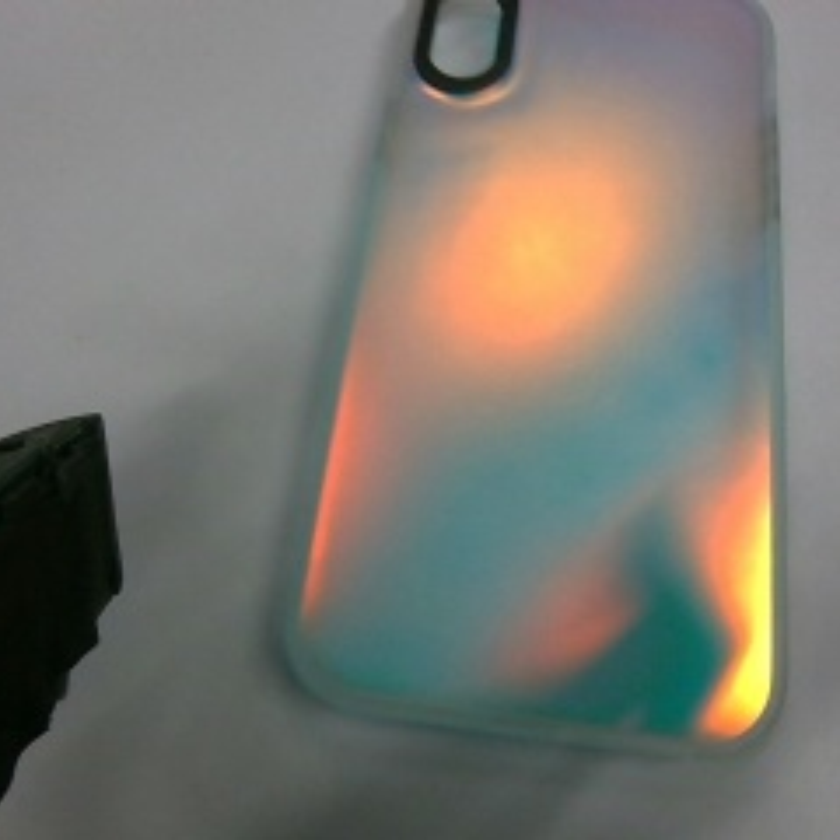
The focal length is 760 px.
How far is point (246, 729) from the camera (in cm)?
11.8
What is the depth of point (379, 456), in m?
0.13
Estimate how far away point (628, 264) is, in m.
0.14
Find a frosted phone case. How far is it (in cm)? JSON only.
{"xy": [533, 596], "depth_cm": 12.4}
